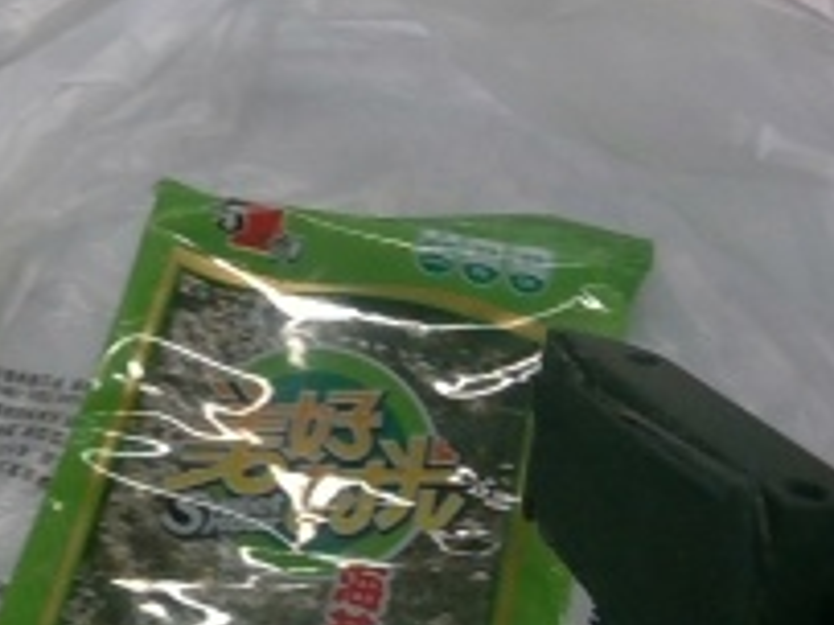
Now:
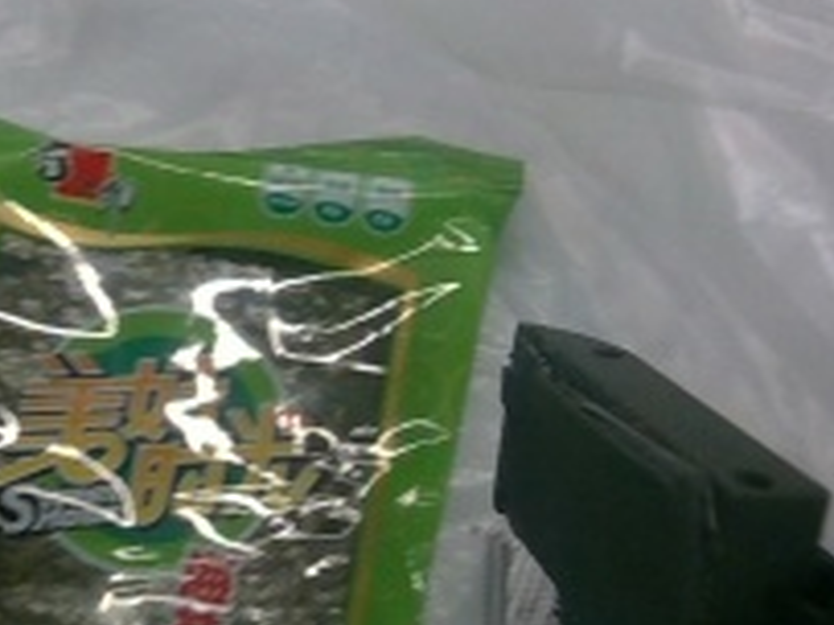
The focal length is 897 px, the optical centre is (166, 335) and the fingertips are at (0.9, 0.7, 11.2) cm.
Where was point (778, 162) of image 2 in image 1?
out of view
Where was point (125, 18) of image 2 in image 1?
[284, 101]
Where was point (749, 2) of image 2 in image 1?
out of view
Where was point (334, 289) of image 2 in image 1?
[477, 340]
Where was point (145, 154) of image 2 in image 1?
[312, 214]
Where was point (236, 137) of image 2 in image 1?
[383, 208]
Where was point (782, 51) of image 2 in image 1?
out of view
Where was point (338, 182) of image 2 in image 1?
[486, 248]
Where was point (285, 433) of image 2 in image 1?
[433, 463]
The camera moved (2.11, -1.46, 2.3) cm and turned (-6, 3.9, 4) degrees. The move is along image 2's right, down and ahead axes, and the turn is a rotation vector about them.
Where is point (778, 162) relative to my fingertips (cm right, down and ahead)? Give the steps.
Same point in image 1: out of view, so can't triangulate
Estimated depth ≈ 13.6 cm
Right of the camera = (x − centre x) × depth ÷ focal length = (778 − 166) × 13.6 ÷ 897 = 9.3 cm
Down from the camera = (y − centre y) × depth ÷ focal length = (162 − 335) × 13.6 ÷ 897 = -2.6 cm
Offset = (right, down, depth) − fingertips = (9.3, -2.6, 13.6) − (0.9, 0.7, 11.2) = (8.4, -3.3, 2.4) cm
Between the fingers? no
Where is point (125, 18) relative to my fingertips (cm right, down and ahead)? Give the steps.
Same point in image 1: (284, 101)
Lens distortion: small
With the camera's turn undone = (284, 101) rotated by (6, -3.9, -4) degrees = (205, -7)
Parallax in x = 205 − 125 = 80 px
Pixels from centre = 205 − 166 = 39 px
Depth = (focal length × move right − pixels from centre × move ahead) ÷ parallax = (897 × 2.11 − 39 × 2.3) ÷ 80 = (1892.67 − 89.7) ÷ 80 = 1802.97 ÷ 80 = 22.5 cm
Right of the camera = (x − centre x) × depth ÷ focal length = (125 − 166) × 22.5 ÷ 897 = -1.0 cm
Down from the camera = (y − centre y) × depth ÷ focal length = (18 − 335) × 22.5 ÷ 897 = -8.0 cm
Offset = (right, down, depth) − fingertips = (-1.0, -8.0, 22.5) − (0.9, 0.7, 11.2) = (-1.9, -8.7, 11.3) cm
Between the fingers? no
